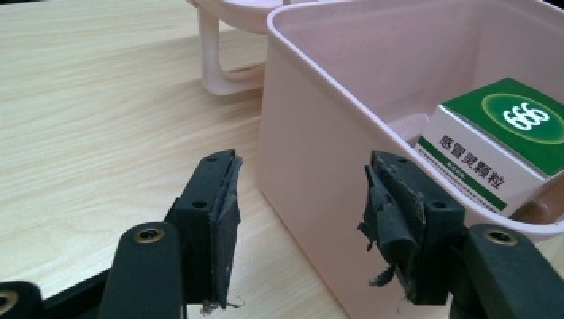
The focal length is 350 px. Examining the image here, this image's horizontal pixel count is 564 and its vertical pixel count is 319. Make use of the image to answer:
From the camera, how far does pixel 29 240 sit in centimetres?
20.7

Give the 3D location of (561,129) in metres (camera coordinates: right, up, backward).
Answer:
(0.179, 0.019, -0.224)

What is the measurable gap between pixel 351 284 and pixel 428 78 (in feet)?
0.677

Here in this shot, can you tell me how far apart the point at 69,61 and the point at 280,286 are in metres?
0.304

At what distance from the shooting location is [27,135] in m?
0.265

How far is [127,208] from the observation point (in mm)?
232

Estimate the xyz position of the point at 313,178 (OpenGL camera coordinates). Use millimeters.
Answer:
(17, -10, -183)

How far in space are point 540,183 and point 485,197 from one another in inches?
1.34

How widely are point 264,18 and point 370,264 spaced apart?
0.489ft

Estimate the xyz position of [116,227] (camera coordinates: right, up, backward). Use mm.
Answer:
(-108, -45, -221)

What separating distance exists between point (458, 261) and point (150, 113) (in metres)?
0.282

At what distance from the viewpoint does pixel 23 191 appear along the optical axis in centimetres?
23.0

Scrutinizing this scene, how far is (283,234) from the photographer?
0.775 ft

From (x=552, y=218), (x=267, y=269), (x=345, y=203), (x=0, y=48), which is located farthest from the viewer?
(x=0, y=48)

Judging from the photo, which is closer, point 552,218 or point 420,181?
point 420,181

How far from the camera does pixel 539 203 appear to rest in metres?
0.278

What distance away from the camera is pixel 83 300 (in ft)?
0.211

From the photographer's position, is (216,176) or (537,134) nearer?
(216,176)

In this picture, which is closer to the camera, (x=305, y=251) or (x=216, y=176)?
(x=216, y=176)

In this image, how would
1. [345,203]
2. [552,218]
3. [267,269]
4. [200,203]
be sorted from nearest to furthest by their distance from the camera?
[200,203], [345,203], [267,269], [552,218]

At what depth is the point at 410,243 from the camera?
0.255 feet

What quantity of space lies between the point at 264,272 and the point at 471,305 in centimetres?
15.8

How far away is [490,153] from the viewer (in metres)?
0.212
